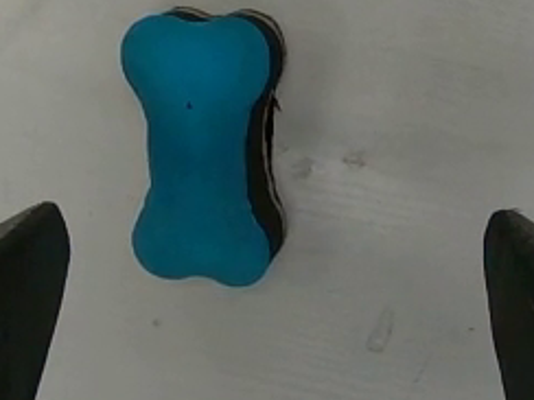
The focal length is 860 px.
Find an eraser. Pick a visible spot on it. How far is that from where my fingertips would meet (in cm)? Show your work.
Where the fingertips would meet: at (272, 226), depth ≈ 14.9 cm
Eraser: at (198, 145), depth ≈ 21.9 cm
Ahead = object depth − fingertip depth = 21.9 − 14.9 = 7.0 cm
Right of the fingertips ≈ -2.2 cm
Down from the fingertips ≈ -1.3 cm
Total distance = √(ahead² + right² + down²) = √(7.0² + (-2.2)² + (-1.3)²) = 7.5 cm
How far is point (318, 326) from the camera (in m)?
0.250
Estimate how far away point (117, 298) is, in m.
0.262
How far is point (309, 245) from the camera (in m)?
0.243
